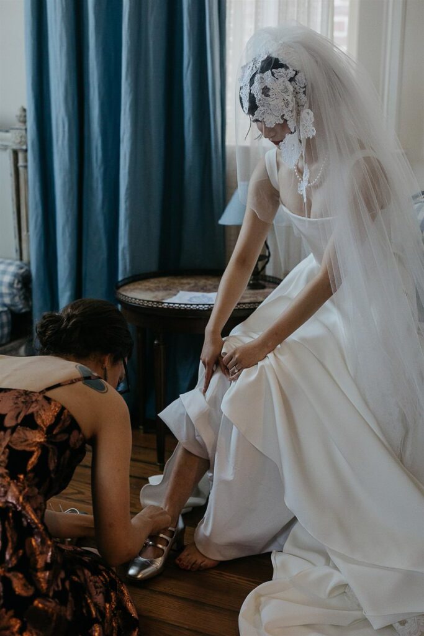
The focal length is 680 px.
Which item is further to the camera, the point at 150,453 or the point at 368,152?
the point at 150,453

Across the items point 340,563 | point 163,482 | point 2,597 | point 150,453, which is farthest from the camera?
point 150,453

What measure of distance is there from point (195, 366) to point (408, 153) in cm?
119

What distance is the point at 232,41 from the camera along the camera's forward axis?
274 cm

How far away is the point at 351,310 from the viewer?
1800mm

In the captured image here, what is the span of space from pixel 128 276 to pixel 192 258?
295 mm

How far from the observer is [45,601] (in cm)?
121

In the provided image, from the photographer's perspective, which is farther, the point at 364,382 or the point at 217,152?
the point at 217,152

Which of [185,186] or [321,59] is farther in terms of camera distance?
[185,186]

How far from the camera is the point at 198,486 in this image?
2.26 metres

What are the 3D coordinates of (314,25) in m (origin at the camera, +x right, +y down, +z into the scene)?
(0.39, -1.12, 2.59)

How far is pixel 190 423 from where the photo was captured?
6.42 feet

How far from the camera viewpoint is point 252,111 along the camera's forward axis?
1812mm

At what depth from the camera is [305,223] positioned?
1.95 m

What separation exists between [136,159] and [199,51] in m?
0.48

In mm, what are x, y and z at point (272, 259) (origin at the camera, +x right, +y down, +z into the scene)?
(248, -237, 2768)

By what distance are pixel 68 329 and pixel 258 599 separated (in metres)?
0.83

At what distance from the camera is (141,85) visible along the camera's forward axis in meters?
2.64

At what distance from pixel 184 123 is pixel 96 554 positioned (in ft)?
5.85

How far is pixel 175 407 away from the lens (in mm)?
1995

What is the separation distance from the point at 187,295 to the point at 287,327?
618 mm

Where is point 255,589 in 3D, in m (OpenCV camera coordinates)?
(0.11, 0.68, 1.69)

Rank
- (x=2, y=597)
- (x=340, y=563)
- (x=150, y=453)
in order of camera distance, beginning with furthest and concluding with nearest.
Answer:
(x=150, y=453)
(x=340, y=563)
(x=2, y=597)
